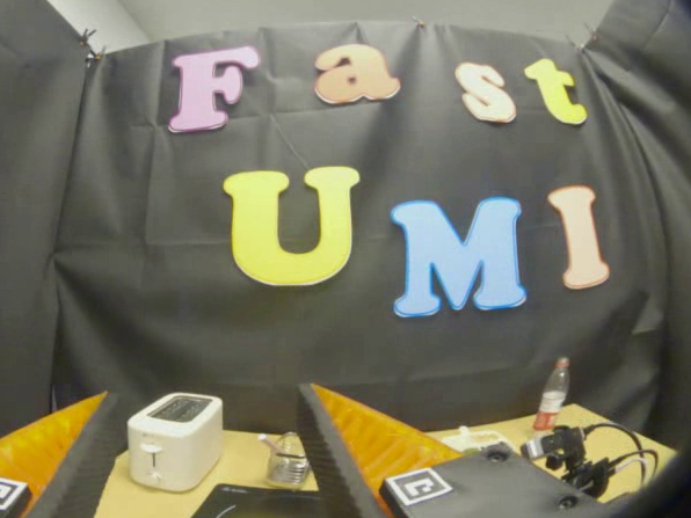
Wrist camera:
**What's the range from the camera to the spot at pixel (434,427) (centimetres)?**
Around 91 centimetres

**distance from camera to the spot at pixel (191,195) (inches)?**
Around 37 inches

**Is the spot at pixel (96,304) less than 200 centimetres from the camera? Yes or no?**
Yes

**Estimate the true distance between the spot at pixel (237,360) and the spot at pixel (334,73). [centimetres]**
Around 101 centimetres

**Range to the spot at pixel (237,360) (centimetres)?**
Around 91 centimetres

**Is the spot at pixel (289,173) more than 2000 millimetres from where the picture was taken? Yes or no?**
No

